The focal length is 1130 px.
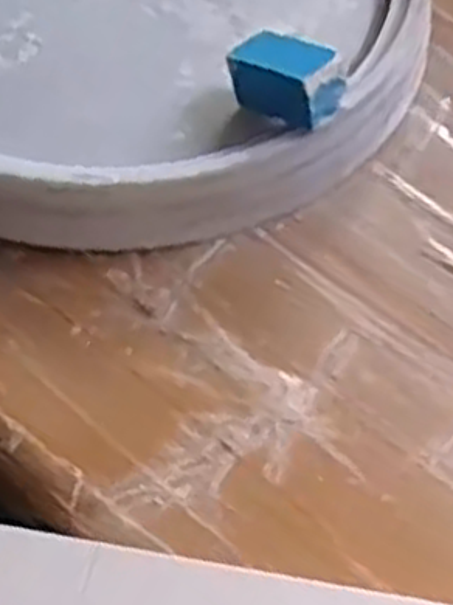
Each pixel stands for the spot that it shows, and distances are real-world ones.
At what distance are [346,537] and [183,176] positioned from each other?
161 millimetres

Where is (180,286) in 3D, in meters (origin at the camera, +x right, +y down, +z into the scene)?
(-0.019, -0.007, 0.481)

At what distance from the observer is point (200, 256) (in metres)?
0.491

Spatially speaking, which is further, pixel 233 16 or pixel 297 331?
pixel 233 16

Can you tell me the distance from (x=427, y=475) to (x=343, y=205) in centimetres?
13.6

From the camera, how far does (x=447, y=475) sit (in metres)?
0.433

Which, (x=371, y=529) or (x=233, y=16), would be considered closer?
(x=371, y=529)

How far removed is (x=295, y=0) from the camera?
21.79 inches

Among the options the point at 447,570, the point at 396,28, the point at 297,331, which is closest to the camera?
the point at 447,570

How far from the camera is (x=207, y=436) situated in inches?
17.30

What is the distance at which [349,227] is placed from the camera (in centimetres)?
50.3

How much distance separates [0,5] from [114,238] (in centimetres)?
14.2

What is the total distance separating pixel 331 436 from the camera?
17.36 inches

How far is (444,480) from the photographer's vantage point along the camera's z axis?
431mm

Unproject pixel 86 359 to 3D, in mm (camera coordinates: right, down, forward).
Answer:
(-57, 23, 459)

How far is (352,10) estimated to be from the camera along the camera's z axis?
1.800ft

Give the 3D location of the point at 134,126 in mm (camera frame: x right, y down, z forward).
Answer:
(-40, -76, 506)

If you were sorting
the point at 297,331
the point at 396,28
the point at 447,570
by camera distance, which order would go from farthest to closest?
the point at 396,28
the point at 297,331
the point at 447,570

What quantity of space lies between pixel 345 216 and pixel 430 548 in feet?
0.524

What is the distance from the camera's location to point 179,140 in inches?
19.80

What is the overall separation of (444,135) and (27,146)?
19.0 cm

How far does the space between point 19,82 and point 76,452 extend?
0.179 metres
